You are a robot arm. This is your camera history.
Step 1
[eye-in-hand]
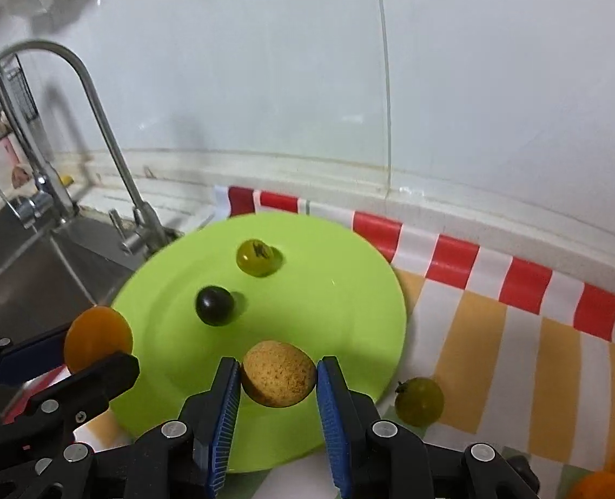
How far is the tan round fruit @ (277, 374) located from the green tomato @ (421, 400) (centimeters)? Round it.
10 cm

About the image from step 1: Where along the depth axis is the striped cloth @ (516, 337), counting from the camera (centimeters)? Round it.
20 cm

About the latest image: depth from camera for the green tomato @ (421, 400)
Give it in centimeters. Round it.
16 cm

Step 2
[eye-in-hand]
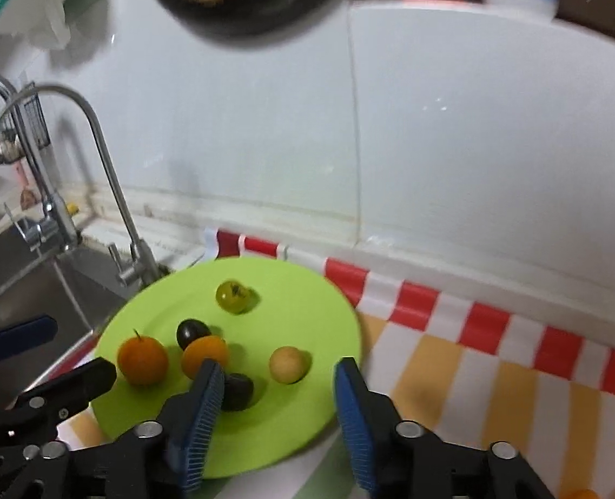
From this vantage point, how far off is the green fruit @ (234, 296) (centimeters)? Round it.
28 cm

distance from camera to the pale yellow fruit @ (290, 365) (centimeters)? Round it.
22 cm

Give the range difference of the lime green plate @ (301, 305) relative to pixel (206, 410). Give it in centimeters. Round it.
19 cm

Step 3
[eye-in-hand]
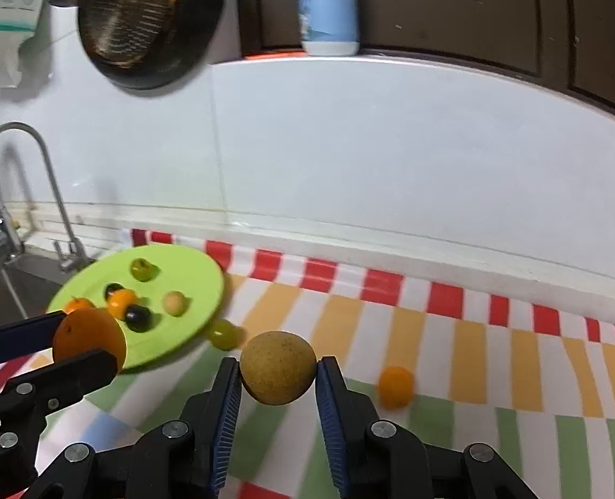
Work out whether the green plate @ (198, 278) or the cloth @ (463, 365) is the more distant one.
the green plate

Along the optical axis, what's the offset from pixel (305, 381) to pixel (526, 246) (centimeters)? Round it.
22 cm

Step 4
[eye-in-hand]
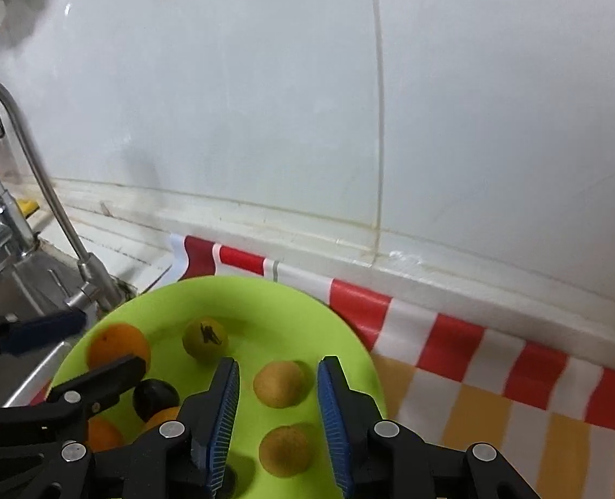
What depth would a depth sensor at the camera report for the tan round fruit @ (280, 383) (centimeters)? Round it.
17 cm

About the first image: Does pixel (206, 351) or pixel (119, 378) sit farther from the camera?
pixel (206, 351)

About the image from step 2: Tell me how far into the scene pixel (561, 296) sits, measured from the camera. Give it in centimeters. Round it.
22 cm

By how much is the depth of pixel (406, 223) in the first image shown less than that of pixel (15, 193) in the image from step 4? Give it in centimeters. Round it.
25 cm

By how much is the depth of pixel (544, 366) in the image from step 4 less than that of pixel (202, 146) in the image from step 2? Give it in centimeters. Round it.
18 cm

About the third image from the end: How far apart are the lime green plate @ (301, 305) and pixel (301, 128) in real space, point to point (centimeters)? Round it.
15 cm

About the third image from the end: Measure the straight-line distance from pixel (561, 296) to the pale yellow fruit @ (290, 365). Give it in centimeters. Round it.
23 cm

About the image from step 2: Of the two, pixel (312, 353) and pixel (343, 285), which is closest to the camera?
pixel (312, 353)

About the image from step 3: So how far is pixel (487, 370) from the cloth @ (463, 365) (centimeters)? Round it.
3 cm

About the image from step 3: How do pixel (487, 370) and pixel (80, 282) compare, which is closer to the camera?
pixel (487, 370)

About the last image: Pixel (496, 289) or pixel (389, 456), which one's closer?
pixel (389, 456)

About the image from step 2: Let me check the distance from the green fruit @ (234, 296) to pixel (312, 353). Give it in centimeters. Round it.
9 cm

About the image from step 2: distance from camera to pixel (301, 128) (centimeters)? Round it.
28 cm

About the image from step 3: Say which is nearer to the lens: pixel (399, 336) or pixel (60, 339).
pixel (60, 339)

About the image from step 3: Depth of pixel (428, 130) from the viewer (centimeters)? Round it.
30 cm

